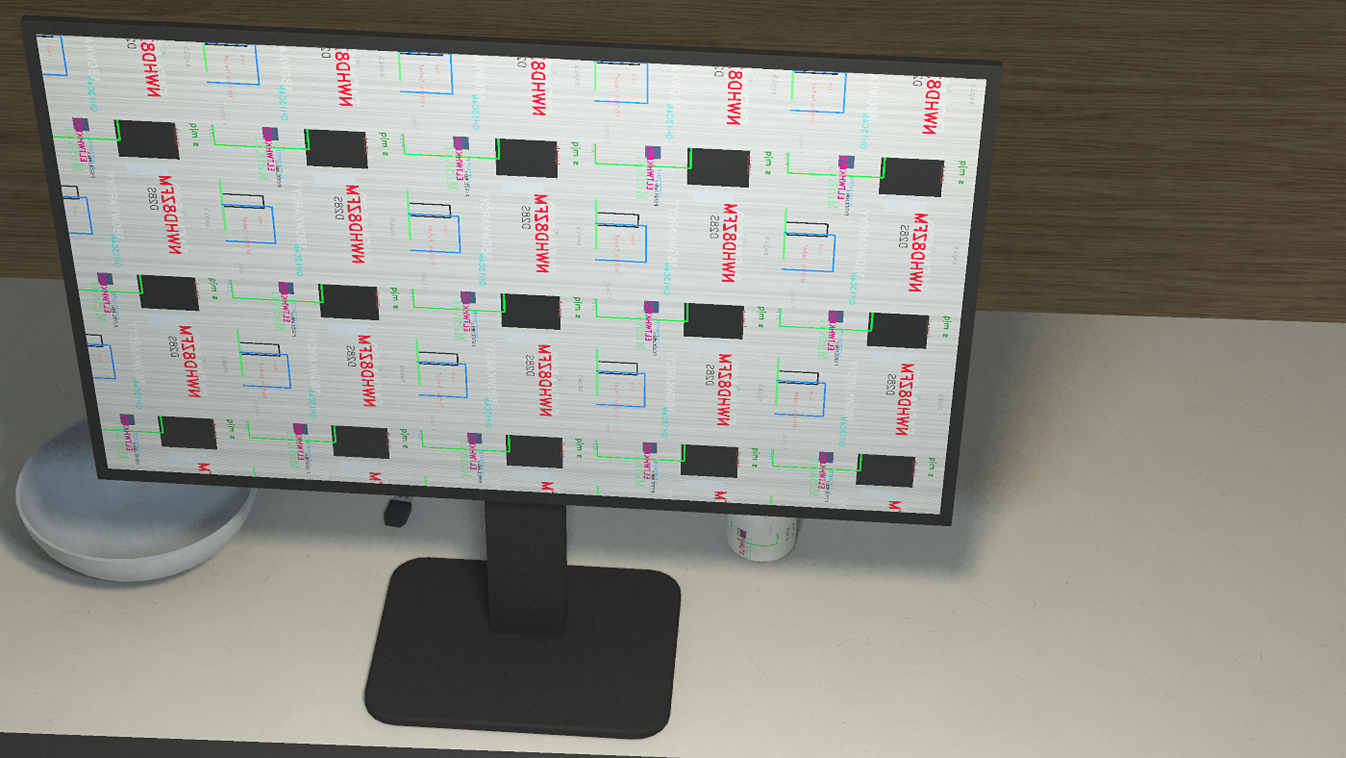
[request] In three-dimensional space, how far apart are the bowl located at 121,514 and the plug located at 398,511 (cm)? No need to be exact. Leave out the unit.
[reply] 22
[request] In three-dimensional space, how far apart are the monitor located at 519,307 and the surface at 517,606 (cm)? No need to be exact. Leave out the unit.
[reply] 28
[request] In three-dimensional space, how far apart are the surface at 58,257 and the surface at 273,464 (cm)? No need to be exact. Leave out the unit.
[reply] 191
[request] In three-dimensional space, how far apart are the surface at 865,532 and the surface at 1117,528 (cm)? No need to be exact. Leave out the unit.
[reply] 20
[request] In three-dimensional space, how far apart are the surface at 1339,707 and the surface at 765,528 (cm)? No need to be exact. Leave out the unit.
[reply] 44
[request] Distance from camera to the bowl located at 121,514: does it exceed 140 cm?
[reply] yes
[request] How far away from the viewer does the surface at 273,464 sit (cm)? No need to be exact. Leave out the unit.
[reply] 175
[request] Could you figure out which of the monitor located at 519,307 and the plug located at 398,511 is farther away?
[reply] plug
